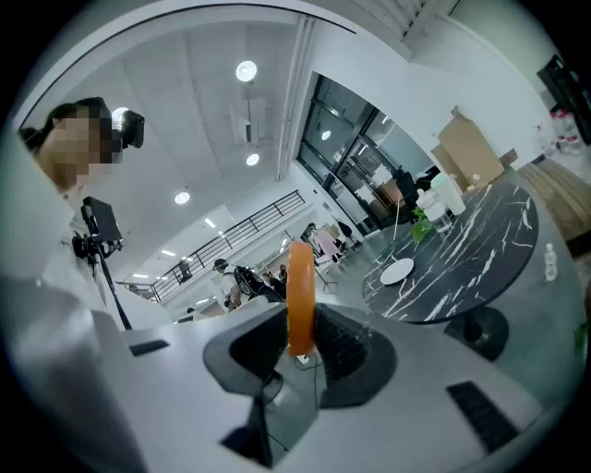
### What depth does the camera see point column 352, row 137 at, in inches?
about 128.8 in

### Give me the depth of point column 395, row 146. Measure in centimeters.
about 258.4 cm

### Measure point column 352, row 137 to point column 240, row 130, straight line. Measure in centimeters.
about 332.0 cm

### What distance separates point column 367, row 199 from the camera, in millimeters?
about 4196 mm

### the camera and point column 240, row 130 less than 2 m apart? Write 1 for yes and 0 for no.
0

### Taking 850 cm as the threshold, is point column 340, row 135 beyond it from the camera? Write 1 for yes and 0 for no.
0

